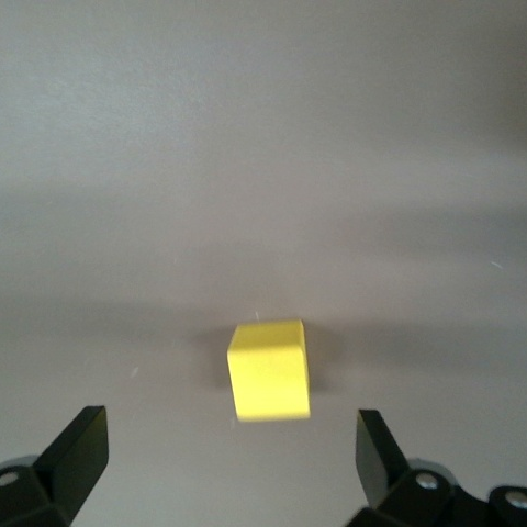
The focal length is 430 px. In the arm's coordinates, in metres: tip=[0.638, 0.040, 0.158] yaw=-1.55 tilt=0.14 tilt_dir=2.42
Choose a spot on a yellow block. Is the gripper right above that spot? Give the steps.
Yellow block: pixel (267, 361)
Where the gripper would land: (267, 298)
Offset right in the image ≈ 0.003 m
Offset up in the image ≈ -0.029 m
Image right, in the arm's axes = (cos(yaw), sin(yaw)) = (cos(-1.55), sin(-1.55)) = (0.021, -1.000)
Image up, in the arm's axes = (-sin(yaw), cos(yaw)) = (1.000, 0.021)
Move = offset right × image right + offset up × image up = 0.003 × (0.021, -1.000) + (-0.029) × (1.000, 0.021) = (-0.029, -0.004) m
Goal = tip + move = (0.638, 0.040) + (-0.029, -0.004) = (0.609, 0.036) m
Distance to move = √((-0.029)² + (-0.004)²) = 0.029 m
Lined up (within 0.02 m)? 0.029 ≥ 0.02, so no
